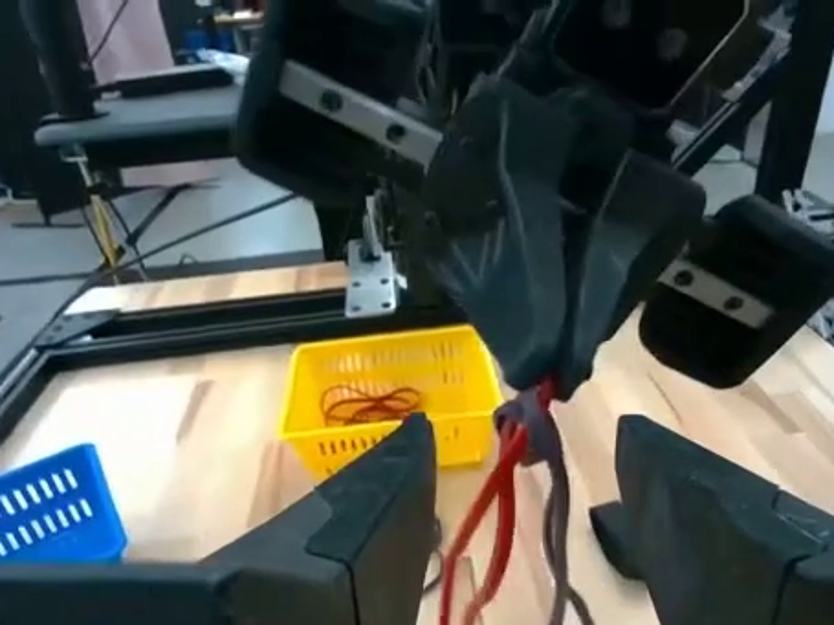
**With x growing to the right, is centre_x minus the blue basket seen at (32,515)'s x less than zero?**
no

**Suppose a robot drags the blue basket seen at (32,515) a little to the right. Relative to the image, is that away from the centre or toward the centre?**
toward the centre

